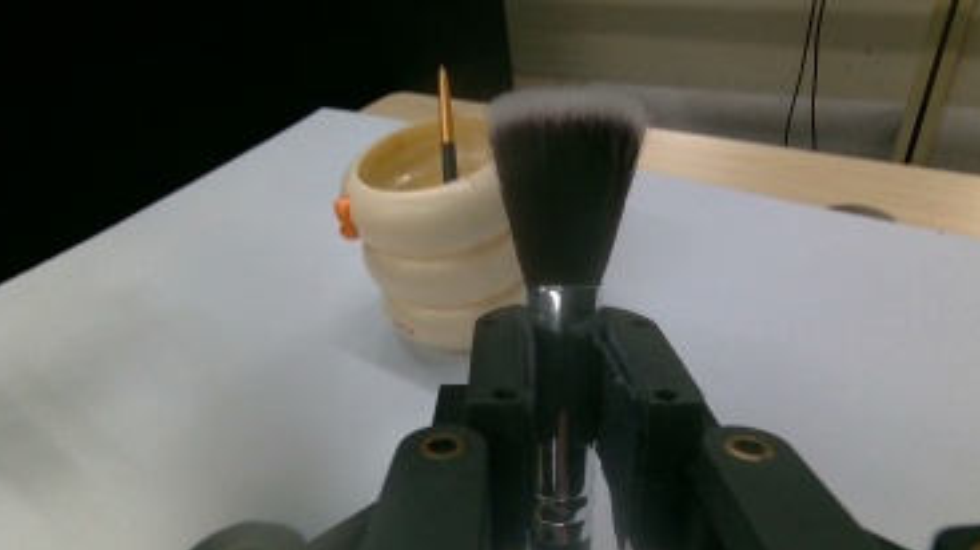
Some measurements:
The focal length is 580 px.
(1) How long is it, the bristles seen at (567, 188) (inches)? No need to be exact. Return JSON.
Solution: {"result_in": 1}
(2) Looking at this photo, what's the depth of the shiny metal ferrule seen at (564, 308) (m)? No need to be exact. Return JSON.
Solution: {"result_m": 0.09}
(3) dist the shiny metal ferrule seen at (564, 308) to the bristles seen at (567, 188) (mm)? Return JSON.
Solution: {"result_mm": 18}
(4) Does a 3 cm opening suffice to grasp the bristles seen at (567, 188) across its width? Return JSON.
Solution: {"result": true}
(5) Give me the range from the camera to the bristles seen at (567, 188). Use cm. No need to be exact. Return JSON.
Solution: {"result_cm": 8}
